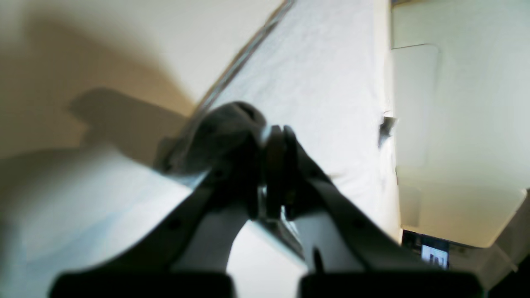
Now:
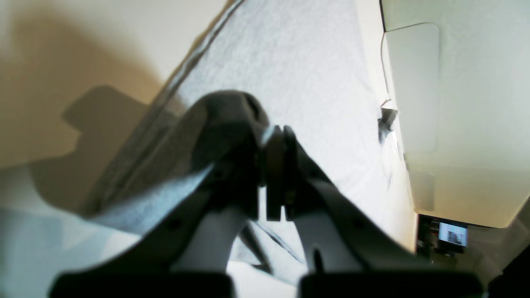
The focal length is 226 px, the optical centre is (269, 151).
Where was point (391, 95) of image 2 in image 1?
[390, 107]
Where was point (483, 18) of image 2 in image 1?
[476, 45]
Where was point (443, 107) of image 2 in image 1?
[435, 123]
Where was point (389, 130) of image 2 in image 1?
[388, 135]
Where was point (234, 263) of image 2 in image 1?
hidden
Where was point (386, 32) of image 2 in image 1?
[392, 49]
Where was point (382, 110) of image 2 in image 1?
[384, 117]
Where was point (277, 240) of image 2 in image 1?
hidden
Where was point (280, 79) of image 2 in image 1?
[314, 62]
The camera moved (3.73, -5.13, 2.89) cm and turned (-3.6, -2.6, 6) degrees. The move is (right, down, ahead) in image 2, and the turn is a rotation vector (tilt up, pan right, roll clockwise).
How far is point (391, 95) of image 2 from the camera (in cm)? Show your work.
In image 1: (390, 107)
Lens distortion: small
Without the rotation = (390, 107) rotated by (3.6, 2.6, -6) degrees = (399, 77)
Parallax in y = 77 - 95 = -18 px
Pixels from centre = 77 - 151 = -74 px
Depth = (focal length * move down - pixels from centre * move ahead) / parallax = (226 * (-5.13) - (-74) * 2.89) / (-18) = (-1159.38 - (-213.86)) / (-18) = -945.52 / (-18) = 52.5 cm
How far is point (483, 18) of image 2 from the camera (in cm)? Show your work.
In image 1: (476, 45)
Lens distortion: too large to triangulate
Estimated depth ≈ 35.7 cm
